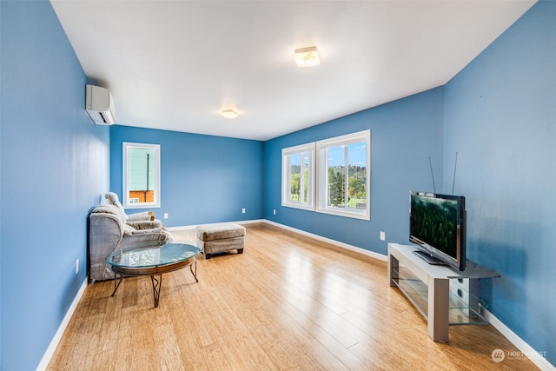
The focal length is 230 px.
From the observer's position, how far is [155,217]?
5.47 metres

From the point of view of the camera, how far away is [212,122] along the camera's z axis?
492 cm

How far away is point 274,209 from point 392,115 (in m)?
3.92

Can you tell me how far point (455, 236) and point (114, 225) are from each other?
11.7ft

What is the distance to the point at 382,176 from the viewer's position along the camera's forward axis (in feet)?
12.0

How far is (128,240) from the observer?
9.47 feet

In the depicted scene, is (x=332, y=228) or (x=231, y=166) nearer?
(x=332, y=228)

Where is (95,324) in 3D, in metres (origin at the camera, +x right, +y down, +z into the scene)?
(-1.55, 1.18, 1.99)

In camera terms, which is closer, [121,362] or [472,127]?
[121,362]

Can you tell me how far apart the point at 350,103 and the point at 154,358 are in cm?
376

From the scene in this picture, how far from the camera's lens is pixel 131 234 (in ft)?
9.57

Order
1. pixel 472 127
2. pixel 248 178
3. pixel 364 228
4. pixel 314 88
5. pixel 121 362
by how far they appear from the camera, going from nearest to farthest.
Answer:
pixel 121 362
pixel 472 127
pixel 314 88
pixel 364 228
pixel 248 178

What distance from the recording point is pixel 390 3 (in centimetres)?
161

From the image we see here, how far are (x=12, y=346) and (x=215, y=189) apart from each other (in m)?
5.17

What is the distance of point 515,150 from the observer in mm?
1820

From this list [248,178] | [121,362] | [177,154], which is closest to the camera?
[121,362]

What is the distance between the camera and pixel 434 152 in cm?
303

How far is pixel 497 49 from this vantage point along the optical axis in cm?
201

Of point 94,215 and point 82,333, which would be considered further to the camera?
point 94,215

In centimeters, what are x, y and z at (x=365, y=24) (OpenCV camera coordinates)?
(68, -126, 183)

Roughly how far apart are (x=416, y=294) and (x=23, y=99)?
3402 millimetres

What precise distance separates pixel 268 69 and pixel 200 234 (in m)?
2.71

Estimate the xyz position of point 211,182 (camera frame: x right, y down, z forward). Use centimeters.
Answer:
(-176, -7, 620)
